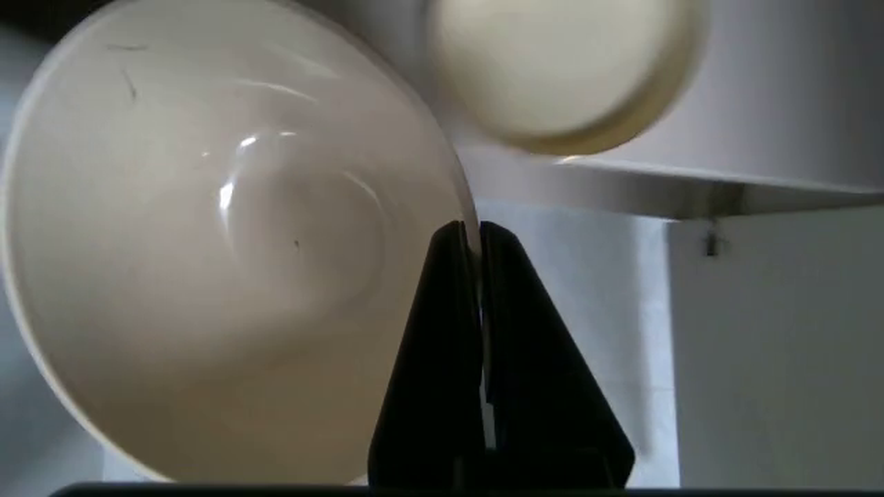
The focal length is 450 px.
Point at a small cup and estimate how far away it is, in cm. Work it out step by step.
Position in the image: (560, 69)
Edges: (438, 78), (691, 78)
Size in pixels = 691 - 438 = 253 px
True size: about 16.0 cm
Distance = focal length * true size / size in pixels = 450 * 16.0 / 253 = 28.5 cm
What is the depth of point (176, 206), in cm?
18.0
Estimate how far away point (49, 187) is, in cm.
15.1
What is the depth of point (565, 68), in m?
0.30
